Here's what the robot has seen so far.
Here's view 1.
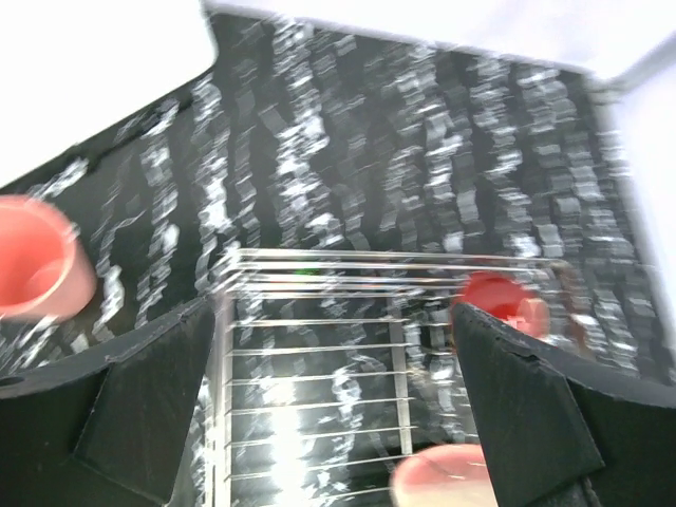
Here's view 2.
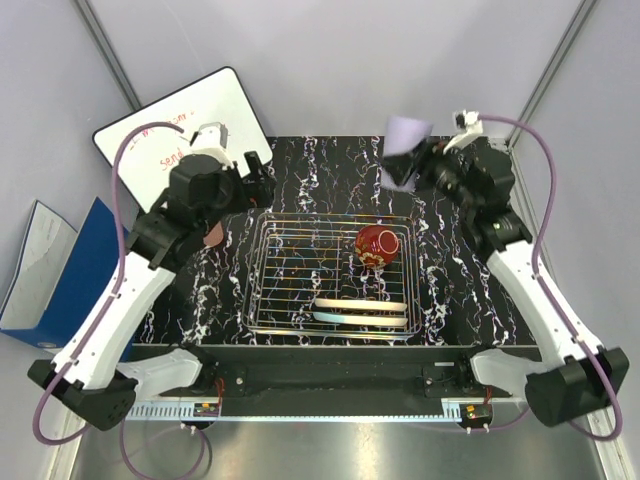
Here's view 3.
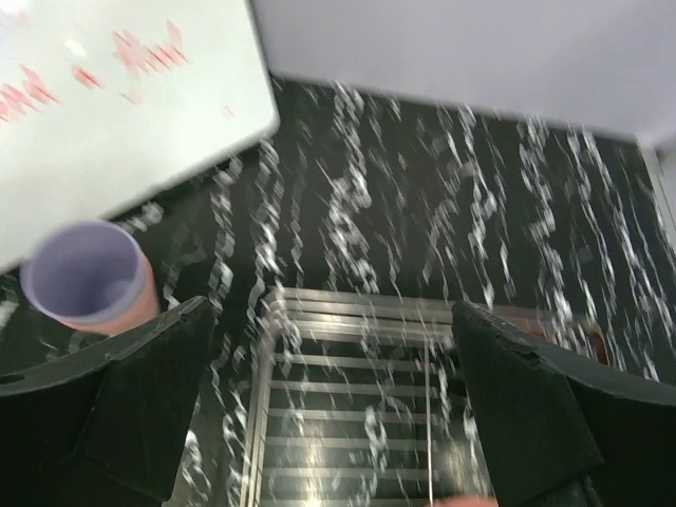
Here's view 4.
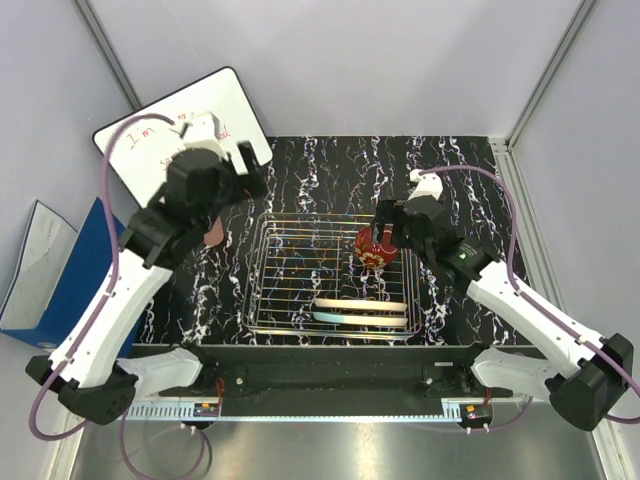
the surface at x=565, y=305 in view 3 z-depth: 623mm
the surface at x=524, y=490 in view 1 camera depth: 95mm
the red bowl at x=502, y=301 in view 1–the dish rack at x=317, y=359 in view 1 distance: 214mm
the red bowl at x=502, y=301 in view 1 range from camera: 438mm
